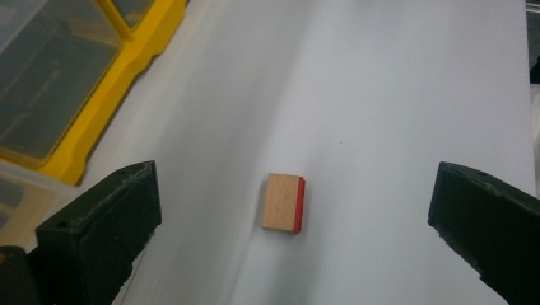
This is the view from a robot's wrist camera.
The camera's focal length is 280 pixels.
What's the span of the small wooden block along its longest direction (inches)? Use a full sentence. In the real world, the longest dimension of the small wooden block is about 1.4 inches.
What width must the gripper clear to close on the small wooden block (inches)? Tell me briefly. Width-wise, the small wooden block comes in at 1.0 inches.
